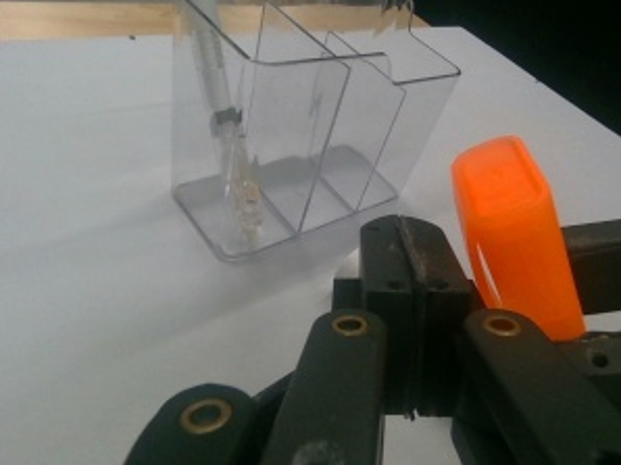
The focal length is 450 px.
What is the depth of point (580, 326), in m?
0.08
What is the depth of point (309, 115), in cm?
17.7
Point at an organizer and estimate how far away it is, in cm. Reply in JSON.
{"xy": [309, 103], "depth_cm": 17.2}
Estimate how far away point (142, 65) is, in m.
0.31
